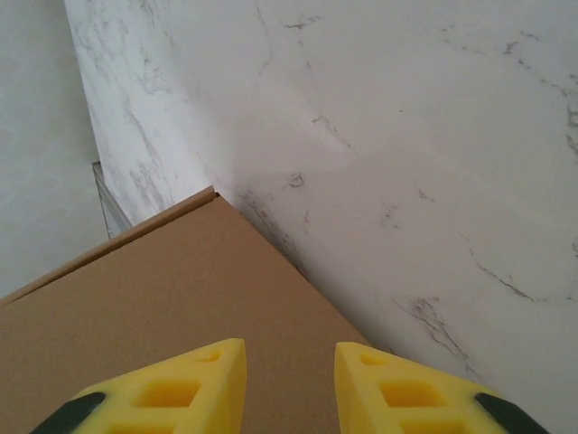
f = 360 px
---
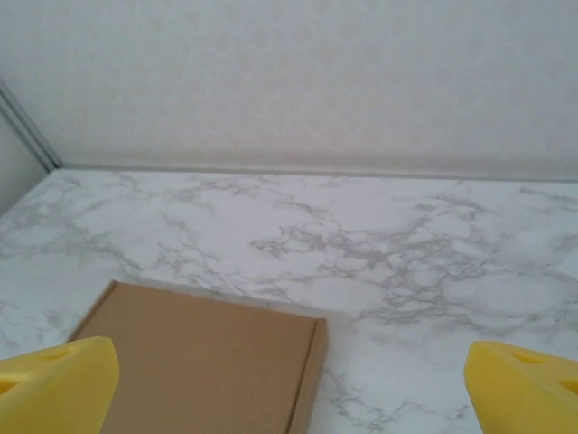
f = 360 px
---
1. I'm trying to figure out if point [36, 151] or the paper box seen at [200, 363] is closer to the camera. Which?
the paper box seen at [200, 363]
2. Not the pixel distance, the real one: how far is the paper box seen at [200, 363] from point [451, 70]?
~0.476 metres
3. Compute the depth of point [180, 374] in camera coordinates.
~0.357 metres
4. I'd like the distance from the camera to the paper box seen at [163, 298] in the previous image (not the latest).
~0.169 metres
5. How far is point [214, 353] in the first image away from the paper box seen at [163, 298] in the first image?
~0.098 metres
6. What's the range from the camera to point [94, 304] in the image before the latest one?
~0.167 metres
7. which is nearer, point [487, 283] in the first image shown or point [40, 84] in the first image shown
point [487, 283] in the first image shown
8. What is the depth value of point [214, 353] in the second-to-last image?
~0.081 metres
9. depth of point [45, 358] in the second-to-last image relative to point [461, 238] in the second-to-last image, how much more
~0.027 metres
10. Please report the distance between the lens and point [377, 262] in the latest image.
~0.471 metres
